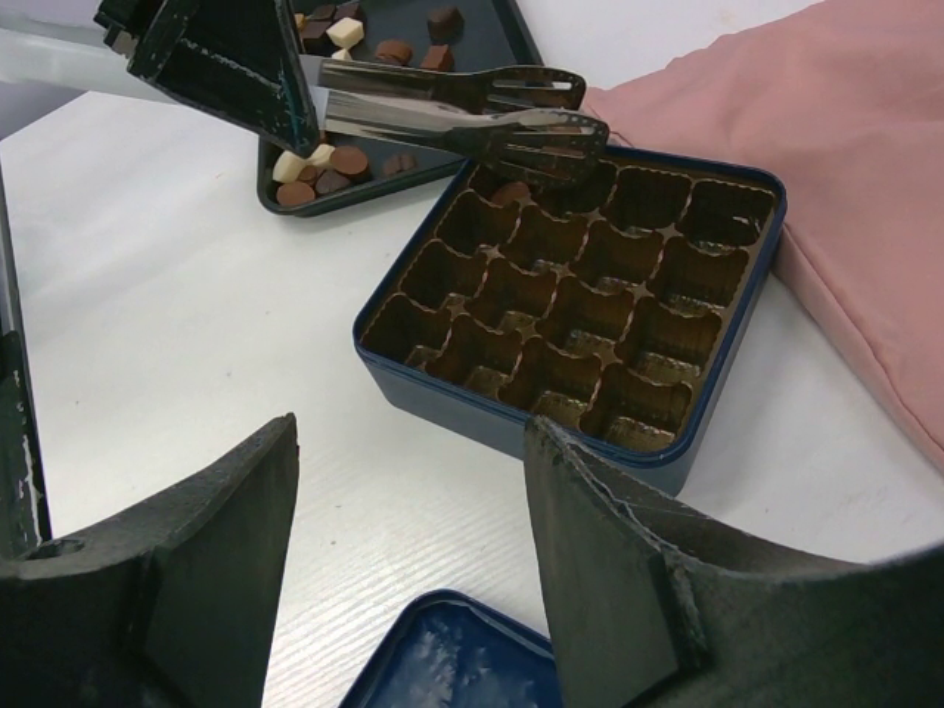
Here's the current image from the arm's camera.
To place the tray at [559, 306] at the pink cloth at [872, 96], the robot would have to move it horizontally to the right in the image.
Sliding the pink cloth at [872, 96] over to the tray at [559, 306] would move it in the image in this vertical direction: down.
